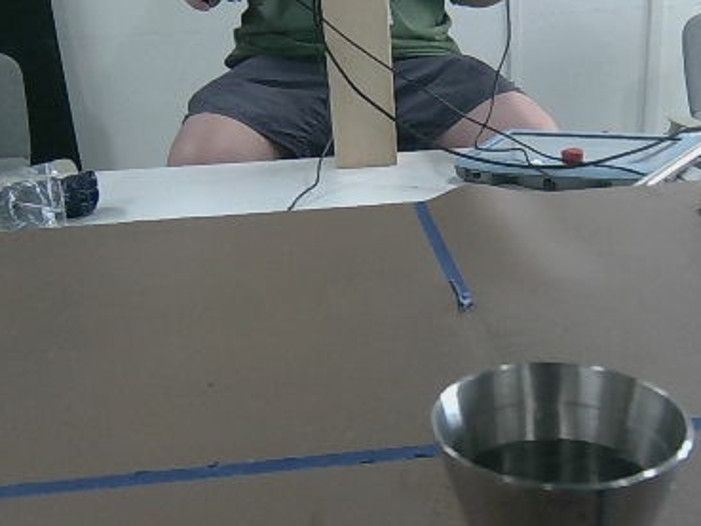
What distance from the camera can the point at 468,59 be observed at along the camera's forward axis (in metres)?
1.647

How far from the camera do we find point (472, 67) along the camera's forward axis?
1625 mm

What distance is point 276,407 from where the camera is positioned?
0.422m

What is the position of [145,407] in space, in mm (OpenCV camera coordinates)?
(-99, 70, 433)

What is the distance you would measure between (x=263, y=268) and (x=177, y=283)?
0.192ft

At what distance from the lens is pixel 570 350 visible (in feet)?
1.496

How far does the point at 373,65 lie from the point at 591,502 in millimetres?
1218

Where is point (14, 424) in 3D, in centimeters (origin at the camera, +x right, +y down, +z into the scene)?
(-15.8, 7.7, 42.7)

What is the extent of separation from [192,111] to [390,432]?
1.288m

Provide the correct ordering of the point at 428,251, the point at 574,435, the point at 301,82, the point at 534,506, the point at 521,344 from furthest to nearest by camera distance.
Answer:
the point at 301,82 → the point at 428,251 → the point at 521,344 → the point at 574,435 → the point at 534,506

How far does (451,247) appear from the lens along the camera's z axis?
636 millimetres

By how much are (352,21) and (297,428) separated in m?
0.985

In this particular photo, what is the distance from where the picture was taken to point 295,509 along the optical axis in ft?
1.116

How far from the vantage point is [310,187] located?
3.978 ft

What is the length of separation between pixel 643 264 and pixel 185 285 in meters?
0.303

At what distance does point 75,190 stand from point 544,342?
0.826 meters

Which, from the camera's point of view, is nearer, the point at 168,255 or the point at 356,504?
the point at 356,504

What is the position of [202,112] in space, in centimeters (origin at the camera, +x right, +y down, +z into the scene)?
(-25.3, -25.7, 156.9)

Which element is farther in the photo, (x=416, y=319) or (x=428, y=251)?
(x=428, y=251)

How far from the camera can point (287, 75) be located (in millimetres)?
1647

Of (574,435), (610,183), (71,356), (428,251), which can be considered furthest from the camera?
(610,183)

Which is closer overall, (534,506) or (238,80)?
(534,506)

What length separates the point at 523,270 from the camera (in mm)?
578
